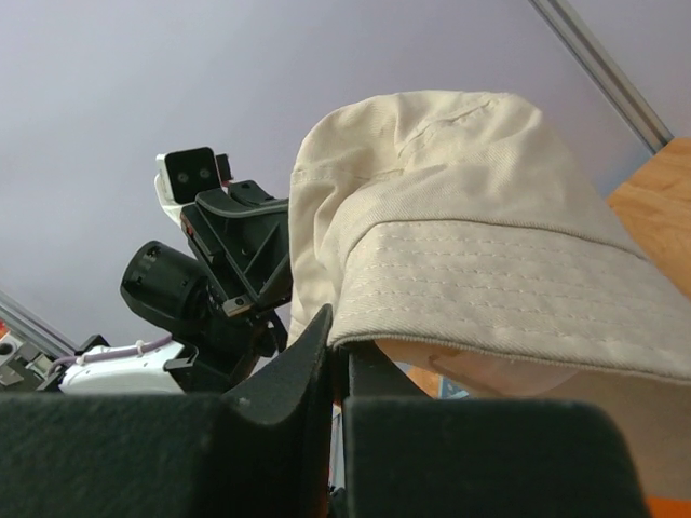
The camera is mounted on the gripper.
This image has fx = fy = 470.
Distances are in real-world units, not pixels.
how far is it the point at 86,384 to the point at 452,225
The actual distance between the point at 86,384 and the point at 452,225 is close to 509 millimeters.
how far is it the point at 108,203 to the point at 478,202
The actual distance between the point at 108,203 and the point at 478,202 is close to 830 millimeters.
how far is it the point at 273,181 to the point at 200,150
The actual distance between the point at 273,181 and the point at 200,150 is close to 436 millimeters.
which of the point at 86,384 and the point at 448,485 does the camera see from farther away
As for the point at 86,384 and the point at 448,485, the farther away is the point at 86,384.
